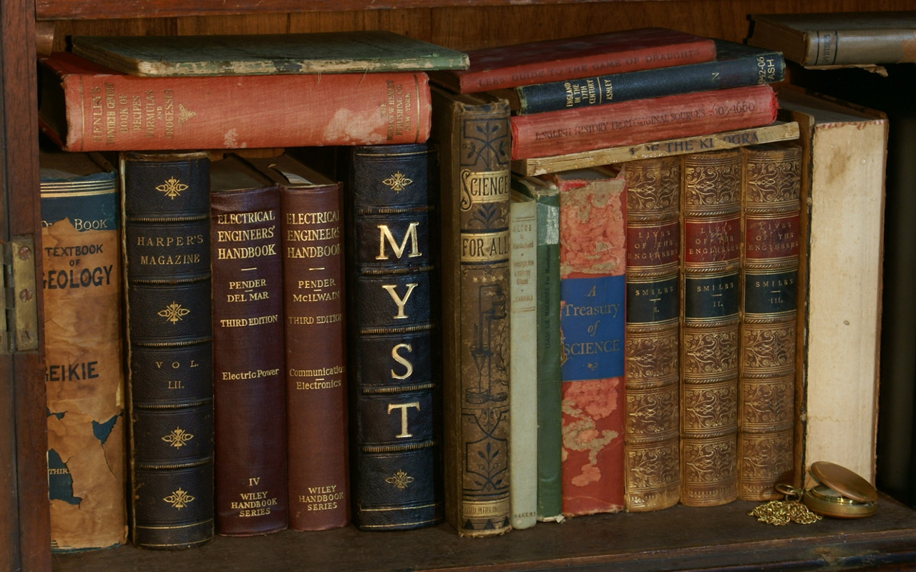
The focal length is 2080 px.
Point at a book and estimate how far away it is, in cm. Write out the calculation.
Position in the image: (473, 311)
Edges: (465, 95), (476, 535)
Span in pixels = √((476 − 465)² + (535 − 95)²) = 440 px
Actual span ≈ 26.3 cm
Distance = focal length × actual span ÷ span in pixels = 2080 × 26.3 ÷ 440 = 124.3 cm
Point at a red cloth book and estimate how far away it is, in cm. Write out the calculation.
Position in the image: (225, 110)
Edges: (39, 107), (429, 110)
Span in pixels = √((429 − 39)² + (110 − 107)²) = 390 px
Actual span ≈ 22.4 cm
Distance = focal length × actual span ÷ span in pixels = 2080 × 22.4 ÷ 390 = 119.5 cm
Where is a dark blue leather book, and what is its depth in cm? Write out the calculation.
Position in the image: (170, 347)
Edges: (165, 154), (173, 548)
Span in pixels = √((173 − 165)² + (548 − 154)²) = 394 px
Actual span ≈ 23.2 cm
Distance = focal length × actual span ÷ span in pixels = 2080 × 23.2 ÷ 394 = 122.5 cm
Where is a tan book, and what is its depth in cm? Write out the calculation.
Position in the image: (840, 277)
Edges: (837, 101), (840, 463)
Span in pixels = √((840 − 837)² + (463 − 101)²) = 362 px
Actual span ≈ 23.0 cm
Distance = focal length × actual span ÷ span in pixels = 2080 × 23.0 ÷ 362 = 132.2 cm
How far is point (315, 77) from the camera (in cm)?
120.2
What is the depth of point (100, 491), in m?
1.243
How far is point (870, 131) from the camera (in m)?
1.292
